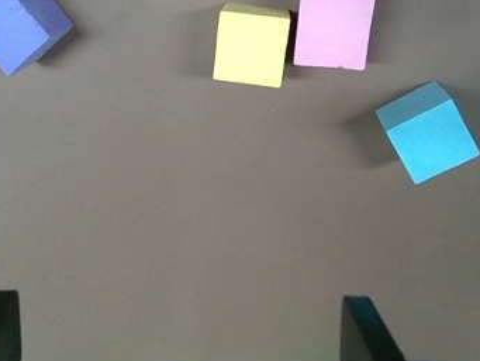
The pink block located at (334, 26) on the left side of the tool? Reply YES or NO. NO
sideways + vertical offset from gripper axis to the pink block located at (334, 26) 108 millimetres right, then 112 millimetres up
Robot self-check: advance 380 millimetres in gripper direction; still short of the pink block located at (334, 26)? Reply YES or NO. NO
